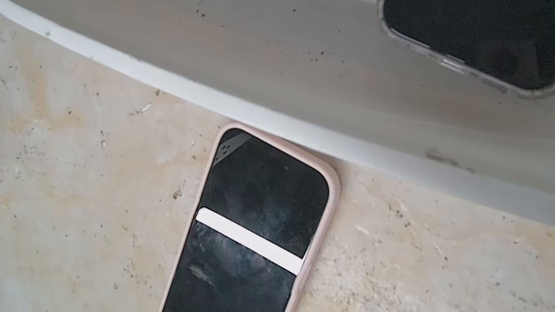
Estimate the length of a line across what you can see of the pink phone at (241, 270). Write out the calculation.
Real size ≈ 7.7 cm
Edge pixels: (180, 248), (301, 293)
Size in pixels = √((301 − 180)² + (293 − 248)²) = 129 px
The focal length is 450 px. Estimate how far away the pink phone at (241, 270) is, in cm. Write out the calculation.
Distance from the camera = focal length × real size ÷ size in pixels = 450 × 7.7 ÷ 129 = 26.9 cm
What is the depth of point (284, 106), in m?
0.171
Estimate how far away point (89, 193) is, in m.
0.309
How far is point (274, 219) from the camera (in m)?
0.244
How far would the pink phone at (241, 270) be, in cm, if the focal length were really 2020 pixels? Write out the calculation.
Distance from the camera = focal length × real size ÷ size in pixels = 2020 × 7.7 ÷ 129 = 120.6 cm
